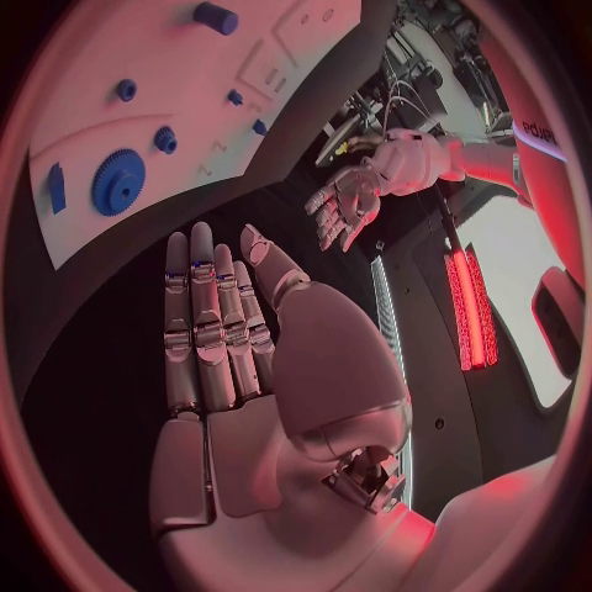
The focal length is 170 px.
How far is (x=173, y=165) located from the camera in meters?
0.109

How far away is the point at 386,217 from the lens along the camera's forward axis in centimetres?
219.4

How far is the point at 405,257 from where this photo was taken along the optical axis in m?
2.030
